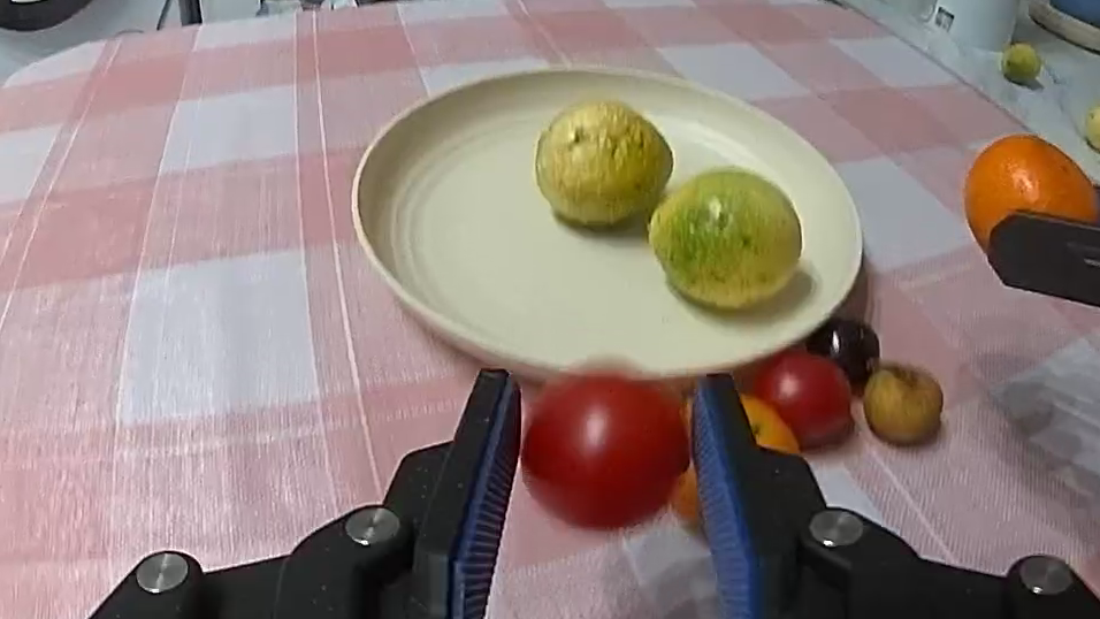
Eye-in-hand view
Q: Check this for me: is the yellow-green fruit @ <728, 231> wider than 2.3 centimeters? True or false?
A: true
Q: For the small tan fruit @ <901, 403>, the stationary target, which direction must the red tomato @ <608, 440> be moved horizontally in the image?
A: right
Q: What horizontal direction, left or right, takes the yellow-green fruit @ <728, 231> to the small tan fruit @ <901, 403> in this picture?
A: right
